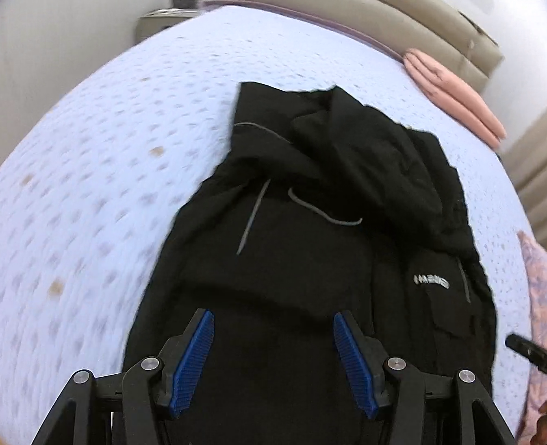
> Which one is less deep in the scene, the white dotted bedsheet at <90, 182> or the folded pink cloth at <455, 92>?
white dotted bedsheet
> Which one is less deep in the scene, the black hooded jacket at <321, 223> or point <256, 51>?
black hooded jacket at <321, 223>
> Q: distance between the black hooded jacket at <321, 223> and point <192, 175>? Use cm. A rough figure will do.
19
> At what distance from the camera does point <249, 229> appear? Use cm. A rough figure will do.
27
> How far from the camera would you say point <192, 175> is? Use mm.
335
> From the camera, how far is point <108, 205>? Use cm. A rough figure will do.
28
